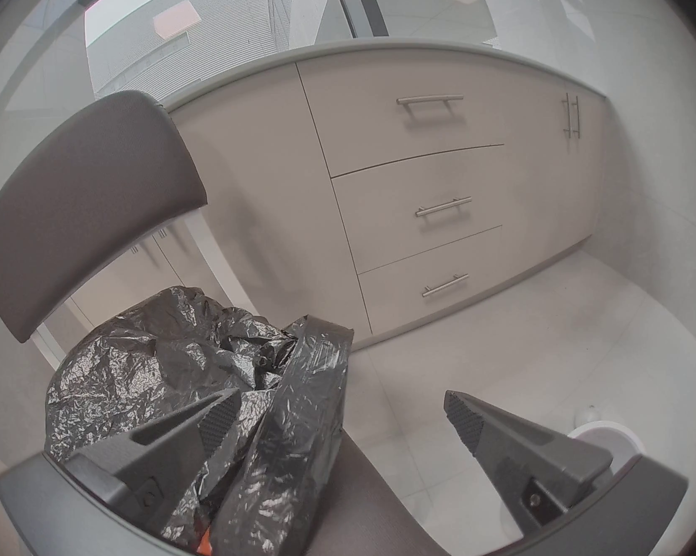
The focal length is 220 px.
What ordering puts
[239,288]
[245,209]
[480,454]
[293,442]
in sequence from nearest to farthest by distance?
1. [480,454]
2. [293,442]
3. [239,288]
4. [245,209]

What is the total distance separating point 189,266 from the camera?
39.1 centimetres

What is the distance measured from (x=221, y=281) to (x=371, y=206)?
12.32 inches

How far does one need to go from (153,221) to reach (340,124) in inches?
13.03

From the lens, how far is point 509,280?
75.0cm

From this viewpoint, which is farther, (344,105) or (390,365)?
(390,365)

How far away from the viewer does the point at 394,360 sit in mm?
668

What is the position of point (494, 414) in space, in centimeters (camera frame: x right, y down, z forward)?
(5.5, 5.0, 6.3)

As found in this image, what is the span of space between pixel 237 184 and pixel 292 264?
0.195 meters

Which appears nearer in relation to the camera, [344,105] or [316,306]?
[344,105]

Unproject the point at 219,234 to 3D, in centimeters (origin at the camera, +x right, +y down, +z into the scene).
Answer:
(-24.9, -8.7, 38.1)

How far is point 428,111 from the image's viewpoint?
0.357m

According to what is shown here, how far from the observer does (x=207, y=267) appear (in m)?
0.404

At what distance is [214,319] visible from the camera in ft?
0.777

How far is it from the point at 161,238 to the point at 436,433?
77.2cm

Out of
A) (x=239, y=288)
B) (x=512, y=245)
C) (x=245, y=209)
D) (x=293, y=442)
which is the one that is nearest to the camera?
(x=293, y=442)

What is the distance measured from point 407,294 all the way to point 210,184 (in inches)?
20.64

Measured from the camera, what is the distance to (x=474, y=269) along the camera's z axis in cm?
59.8

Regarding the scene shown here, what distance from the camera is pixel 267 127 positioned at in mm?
314

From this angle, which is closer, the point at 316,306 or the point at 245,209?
the point at 245,209

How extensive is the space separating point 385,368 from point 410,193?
0.513 m

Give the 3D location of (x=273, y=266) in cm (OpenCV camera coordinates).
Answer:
(-15.6, -2.6, 44.4)

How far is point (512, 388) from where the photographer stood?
0.474 metres
